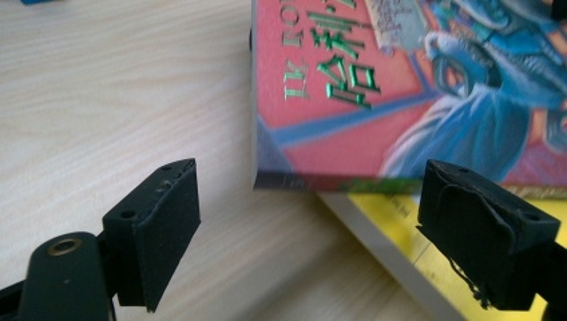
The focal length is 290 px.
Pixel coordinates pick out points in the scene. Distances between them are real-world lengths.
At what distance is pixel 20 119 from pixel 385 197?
0.18m

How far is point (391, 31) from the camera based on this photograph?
0.12m

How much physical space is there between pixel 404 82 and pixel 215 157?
10.3 centimetres

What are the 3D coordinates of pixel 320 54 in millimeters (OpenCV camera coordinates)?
(13, -36, 99)

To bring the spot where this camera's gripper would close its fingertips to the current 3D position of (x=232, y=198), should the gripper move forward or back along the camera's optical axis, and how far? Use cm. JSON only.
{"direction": "forward", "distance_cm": 3.9}

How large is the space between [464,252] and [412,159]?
0.03 meters

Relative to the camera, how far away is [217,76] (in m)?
0.19

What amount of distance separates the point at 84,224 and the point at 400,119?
140mm

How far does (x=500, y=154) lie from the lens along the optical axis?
93mm

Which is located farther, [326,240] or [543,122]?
[326,240]

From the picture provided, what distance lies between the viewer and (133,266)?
6.8cm

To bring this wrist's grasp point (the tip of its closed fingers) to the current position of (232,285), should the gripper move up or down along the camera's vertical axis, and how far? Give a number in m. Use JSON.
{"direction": "down", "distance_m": 0.050}

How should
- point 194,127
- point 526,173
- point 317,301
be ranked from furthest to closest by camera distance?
point 194,127 → point 317,301 → point 526,173

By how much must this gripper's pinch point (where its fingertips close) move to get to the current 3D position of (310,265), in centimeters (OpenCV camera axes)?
(0.4, 4.5, 2.9)

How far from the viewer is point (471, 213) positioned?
6.5cm

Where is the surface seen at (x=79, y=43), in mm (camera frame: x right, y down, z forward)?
(-128, -74, 181)

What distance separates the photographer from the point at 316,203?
159mm

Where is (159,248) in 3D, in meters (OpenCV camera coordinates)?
(-0.032, 0.023, 0.075)

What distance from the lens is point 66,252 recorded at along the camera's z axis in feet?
0.20

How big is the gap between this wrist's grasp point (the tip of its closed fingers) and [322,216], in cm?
5.1

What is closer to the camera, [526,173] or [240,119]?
[526,173]

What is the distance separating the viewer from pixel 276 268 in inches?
5.42

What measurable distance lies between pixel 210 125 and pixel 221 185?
0.129ft

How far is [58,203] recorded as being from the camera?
0.436ft

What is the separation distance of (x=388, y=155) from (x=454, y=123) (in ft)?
0.10

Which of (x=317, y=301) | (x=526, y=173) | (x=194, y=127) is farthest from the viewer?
(x=194, y=127)

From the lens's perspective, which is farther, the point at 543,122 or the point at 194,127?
the point at 194,127
